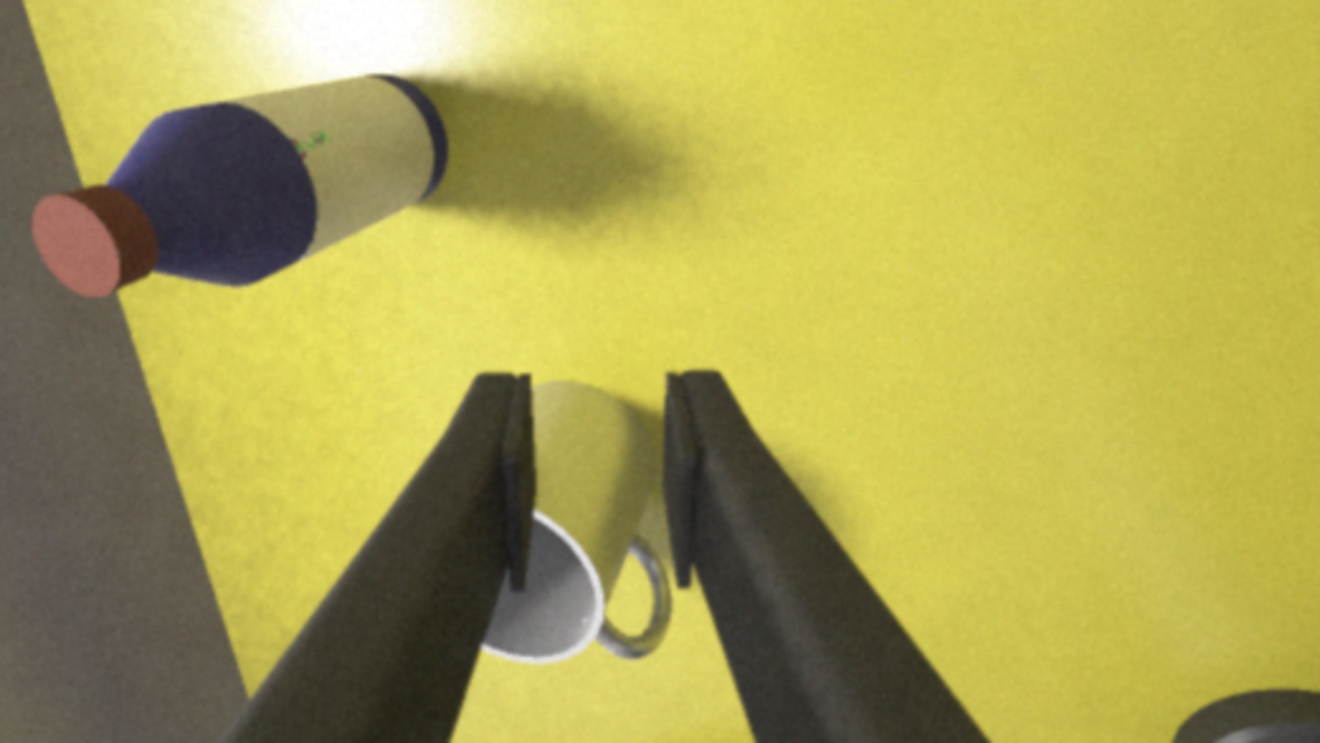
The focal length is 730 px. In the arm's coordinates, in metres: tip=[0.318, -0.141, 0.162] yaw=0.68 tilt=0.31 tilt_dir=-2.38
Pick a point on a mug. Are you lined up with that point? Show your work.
Mug: pixel (596, 516)
Going straight down, the gripper lands at: (748, 163)
Gap right in the image ≈ -0.044 m
Gap up in the image ≈ -0.132 m
Image right, in the arm's axes = (cos(yaw), sin(yaw)) = (cos(0.68), sin(0.68)) = (0.778, 0.629)
Image up, in the arm's axes = (-sin(yaw), cos(yaw)) = (-0.629, 0.778)
Move = gap right × image right + gap up × image up = -0.044 × (0.778, 0.629) + (-0.132) × (-0.629, 0.778) = (0.049, -0.130) m
Target = tip + move = (0.318, -0.141) + (0.049, -0.130) = (0.367, -0.271) m
Length of the move = √(0.049² + (-0.130)²) = 0.139 m
Lined up (within 0.02 m)? 0.139 ≥ 0.02, so no
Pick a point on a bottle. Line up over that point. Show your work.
Bottle: pixel (249, 186)
Going straight down, the gripper lands at: (748, 163)
Gap right in the image ≈ -0.143 m
Gap up in the image ≈ 0.011 m (as if seen from straight overhead; perspective puts the point's pixel below the landing spot)
Image right, in the arm's axes = (cos(yaw), sin(yaw)) = (cos(0.68), sin(0.68)) = (0.778, 0.629)
Image up, in the arm's axes = (-sin(yaw), cos(yaw)) = (-0.629, 0.778)
Move = gap right × image right + gap up × image up = -0.143 × (0.778, 0.629) + 0.011 × (-0.629, 0.778) = (-0.118, -0.081) m
Target = tip + move = (0.318, -0.141) + (-0.118, -0.081) = (0.200, -0.222) m
Length of the move = √((-0.118)² + (-0.081)²) = 0.143 m
Lined up to begin with (within 0.02 m)? 0.143 ≥ 0.02, so no
